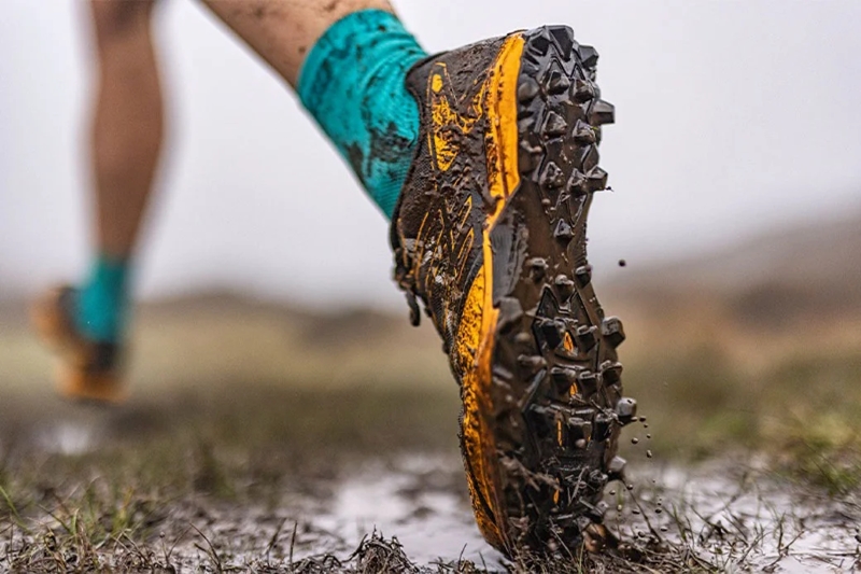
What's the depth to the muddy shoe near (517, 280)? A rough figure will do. 0.65 meters
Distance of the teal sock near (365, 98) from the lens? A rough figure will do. 0.78 meters
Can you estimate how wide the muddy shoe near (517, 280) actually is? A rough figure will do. 0.09 meters
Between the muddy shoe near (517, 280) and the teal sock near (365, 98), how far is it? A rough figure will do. 0.19 meters
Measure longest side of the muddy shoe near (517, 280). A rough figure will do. 0.26 meters
